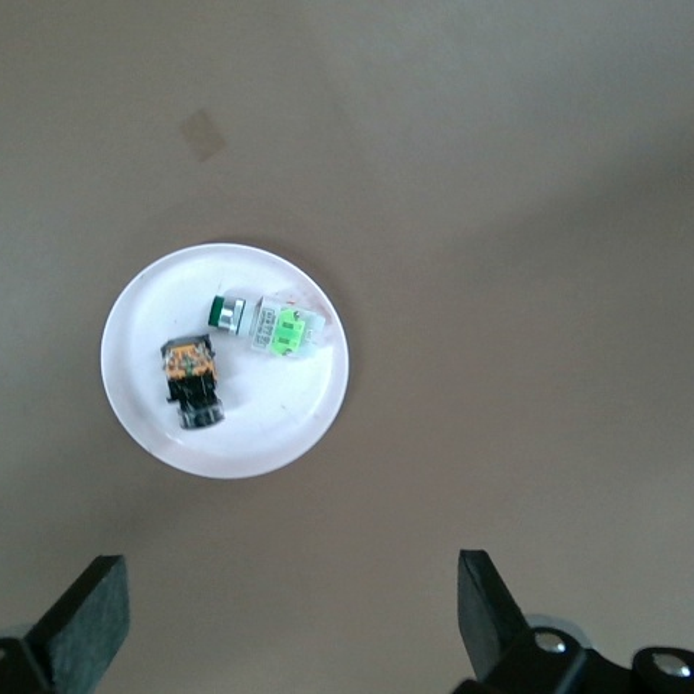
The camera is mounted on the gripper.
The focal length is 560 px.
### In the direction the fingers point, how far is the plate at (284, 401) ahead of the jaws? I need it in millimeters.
289 mm

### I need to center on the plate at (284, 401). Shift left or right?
left

